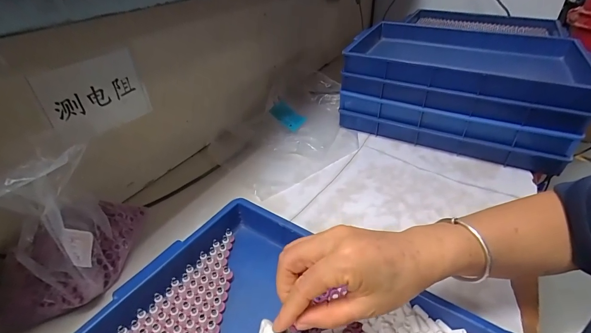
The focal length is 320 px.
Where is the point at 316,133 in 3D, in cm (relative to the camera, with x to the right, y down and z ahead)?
(4.5, -6.8, 65.7)

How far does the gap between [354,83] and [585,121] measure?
1.245 feet

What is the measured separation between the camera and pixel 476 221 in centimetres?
30.8

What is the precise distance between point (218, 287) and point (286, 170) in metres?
0.254

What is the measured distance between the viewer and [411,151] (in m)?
0.624

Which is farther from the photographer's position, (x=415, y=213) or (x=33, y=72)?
(x=415, y=213)

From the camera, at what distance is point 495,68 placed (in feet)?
2.320

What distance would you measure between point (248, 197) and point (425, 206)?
286 mm

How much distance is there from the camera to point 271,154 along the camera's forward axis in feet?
2.043

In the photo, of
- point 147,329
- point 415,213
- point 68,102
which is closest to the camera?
point 147,329

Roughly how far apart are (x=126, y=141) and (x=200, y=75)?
19.8 centimetres

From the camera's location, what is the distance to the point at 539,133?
52.1 centimetres

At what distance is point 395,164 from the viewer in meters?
0.591

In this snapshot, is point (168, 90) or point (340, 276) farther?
point (168, 90)

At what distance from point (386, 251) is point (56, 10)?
29.6 centimetres

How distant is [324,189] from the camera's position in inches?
21.01

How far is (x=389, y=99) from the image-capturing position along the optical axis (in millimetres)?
606

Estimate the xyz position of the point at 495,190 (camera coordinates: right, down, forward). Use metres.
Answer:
(0.339, 0.040, 0.527)

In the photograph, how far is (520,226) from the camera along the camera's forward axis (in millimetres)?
298

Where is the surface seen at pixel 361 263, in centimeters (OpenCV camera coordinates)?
(4.8, 6.9, 22.7)

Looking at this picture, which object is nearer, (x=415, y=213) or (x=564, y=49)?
(x=415, y=213)

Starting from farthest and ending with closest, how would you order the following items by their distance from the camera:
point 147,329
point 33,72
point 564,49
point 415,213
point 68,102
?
1. point 564,49
2. point 415,213
3. point 68,102
4. point 33,72
5. point 147,329
